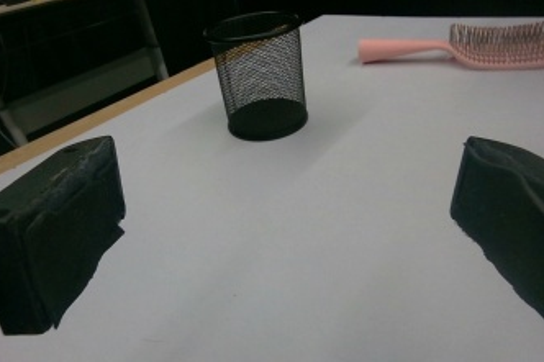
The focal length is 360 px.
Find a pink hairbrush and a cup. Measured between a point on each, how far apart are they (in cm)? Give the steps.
Pink hairbrush: at (528, 46), depth ≈ 42.3 cm
Cup: at (253, 38), depth ≈ 28.9 cm
Difference in the image plane ≈ 32.9 cm
Depth difference = 42.3 - 28.9 = 13.4 cm
Straight-line distance = sqrt(difference in the image plane^2 + depth difference^2) = sqrt(32.9^2 + 13.4^2) = 35.5 cm
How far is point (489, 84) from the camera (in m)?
0.388
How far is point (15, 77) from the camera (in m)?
1.526
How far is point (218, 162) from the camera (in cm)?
32.4
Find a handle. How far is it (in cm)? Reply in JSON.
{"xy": [377, 49], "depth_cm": 46.6}
